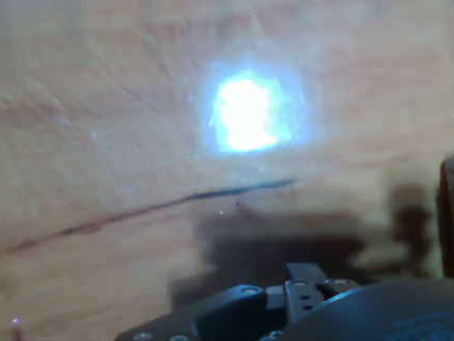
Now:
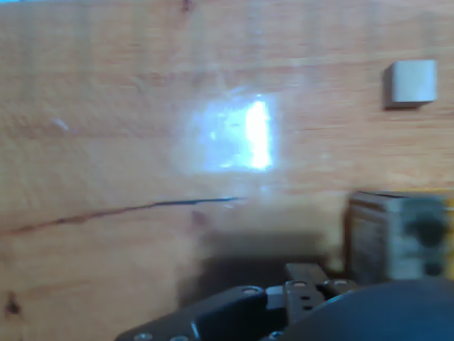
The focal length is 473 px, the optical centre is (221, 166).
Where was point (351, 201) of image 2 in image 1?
[446, 169]
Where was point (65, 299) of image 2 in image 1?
[84, 328]
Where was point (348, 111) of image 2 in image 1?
[430, 50]
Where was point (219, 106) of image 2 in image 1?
[258, 60]
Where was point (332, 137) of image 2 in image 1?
[412, 87]
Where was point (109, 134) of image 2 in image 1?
[118, 112]
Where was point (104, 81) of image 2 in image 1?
[103, 42]
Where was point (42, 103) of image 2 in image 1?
[26, 79]
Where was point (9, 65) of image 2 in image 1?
out of view
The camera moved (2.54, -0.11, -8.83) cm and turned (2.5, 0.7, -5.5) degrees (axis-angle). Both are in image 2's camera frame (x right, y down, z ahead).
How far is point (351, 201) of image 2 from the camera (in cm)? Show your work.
Same point in image 1: (446, 169)
Lens distortion: small
Without the rotation = (446, 169) rotated by (-2.5, -0.7, 5.5) degrees = (437, 211)
Shift in x = 437 - 351 = 86 px
Pixels from centre = 437 - 221 = 216 px
Depth = (focal length * move right - pixels from centre * move ahead) / shift = (473 * 2.54 - 216 * (-8.83)) / 86 = (1201.42 - (-1907.28)) / 86 = 3108.7 / 86 = 36.1 cm
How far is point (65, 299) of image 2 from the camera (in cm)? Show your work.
Same point in image 1: (84, 328)
Lens distortion: small
Without the rotation = (84, 328) rotated by (-2.5, -0.7, 5.5) degrees = (59, 338)
Shift in y = 338 - 299 = 39 px
Pixels from centre = 338 - 166 = 172 px
Depth = (focal length * move down - pixels from centre * move ahead) / shift = (473 * (-0.11) - 172 * (-8.83)) / 39 = (-52.03 - (-1518.76)) / 39 = 1466.73 / 39 = 37.6 cm
